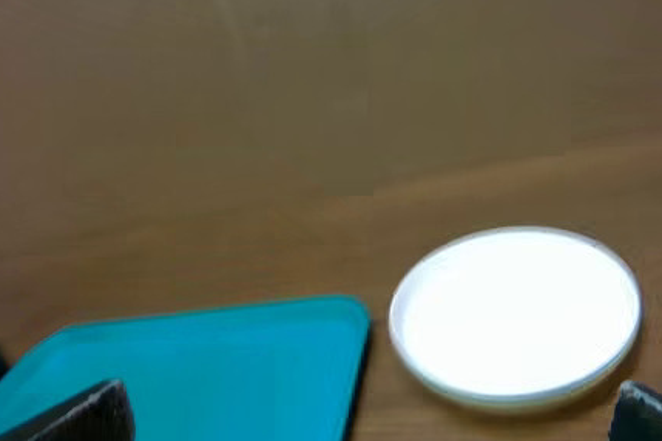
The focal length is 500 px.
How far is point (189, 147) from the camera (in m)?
0.719
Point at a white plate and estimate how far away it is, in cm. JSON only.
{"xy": [516, 304], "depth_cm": 40.9}
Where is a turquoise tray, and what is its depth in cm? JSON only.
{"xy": [238, 373], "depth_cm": 44.5}
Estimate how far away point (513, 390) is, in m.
0.338
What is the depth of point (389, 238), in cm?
56.4
